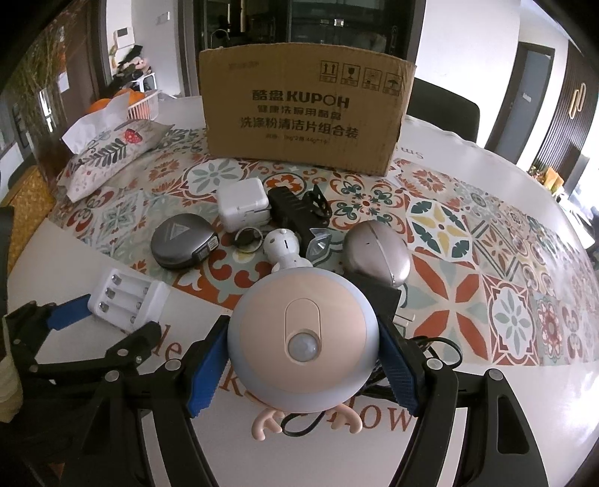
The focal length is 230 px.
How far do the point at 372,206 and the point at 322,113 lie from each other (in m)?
0.12

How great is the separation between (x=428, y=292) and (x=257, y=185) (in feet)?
0.58

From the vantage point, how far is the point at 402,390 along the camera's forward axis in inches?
2.70

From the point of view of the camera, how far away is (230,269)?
0.588 feet

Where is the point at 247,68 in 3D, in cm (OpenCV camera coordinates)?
(-5.9, -20.0, 17.7)

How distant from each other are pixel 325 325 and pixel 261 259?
11.2 centimetres

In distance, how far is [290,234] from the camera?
169 mm

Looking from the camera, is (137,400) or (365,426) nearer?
(137,400)

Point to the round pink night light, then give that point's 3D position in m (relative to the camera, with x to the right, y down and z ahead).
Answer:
(303, 333), at (0.000, 0.029, 0.085)

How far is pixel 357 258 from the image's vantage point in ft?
0.54

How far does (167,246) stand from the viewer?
15.8cm

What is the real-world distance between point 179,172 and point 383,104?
263 millimetres

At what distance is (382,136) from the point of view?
22.0cm

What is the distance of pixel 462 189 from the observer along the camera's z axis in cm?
28.2

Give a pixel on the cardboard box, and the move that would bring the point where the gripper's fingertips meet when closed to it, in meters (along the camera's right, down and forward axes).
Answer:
[303,112], offset (0.000, -0.195, 0.087)

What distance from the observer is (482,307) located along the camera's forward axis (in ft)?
0.54

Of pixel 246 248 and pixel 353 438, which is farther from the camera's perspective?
pixel 246 248

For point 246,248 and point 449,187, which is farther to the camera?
point 449,187

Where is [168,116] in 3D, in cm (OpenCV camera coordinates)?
(-34.5, -36.3, 43.6)
